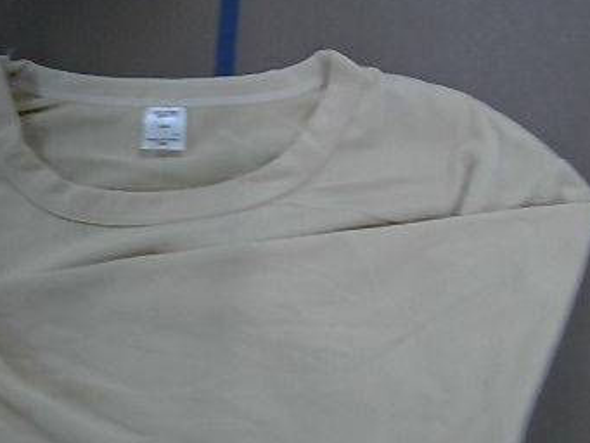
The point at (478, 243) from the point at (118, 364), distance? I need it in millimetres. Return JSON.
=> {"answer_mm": 184}
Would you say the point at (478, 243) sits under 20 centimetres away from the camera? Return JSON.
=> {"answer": false}
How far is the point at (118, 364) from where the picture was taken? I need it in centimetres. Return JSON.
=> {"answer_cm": 37.8}
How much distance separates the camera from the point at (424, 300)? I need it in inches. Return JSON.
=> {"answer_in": 15.3}
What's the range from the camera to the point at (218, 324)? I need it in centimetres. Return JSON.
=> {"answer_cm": 38.4}
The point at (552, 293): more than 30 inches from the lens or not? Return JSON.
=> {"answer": false}
